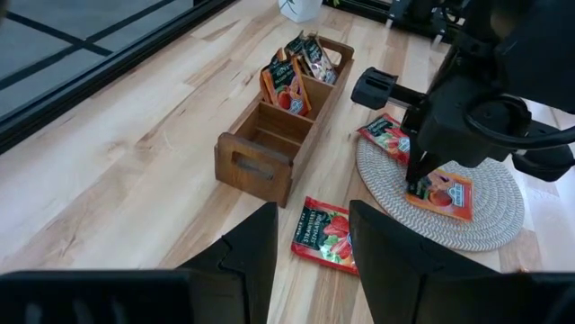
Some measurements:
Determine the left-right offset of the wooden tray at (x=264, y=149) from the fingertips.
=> left by 3.2 centimeters
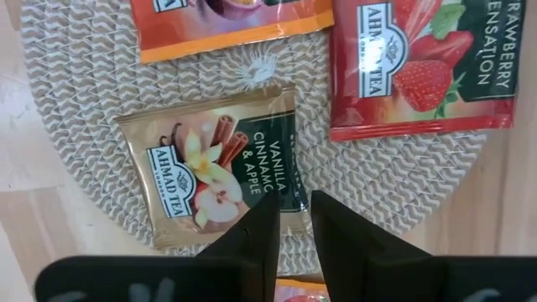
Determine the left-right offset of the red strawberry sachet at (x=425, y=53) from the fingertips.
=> right by 4.7 centimeters
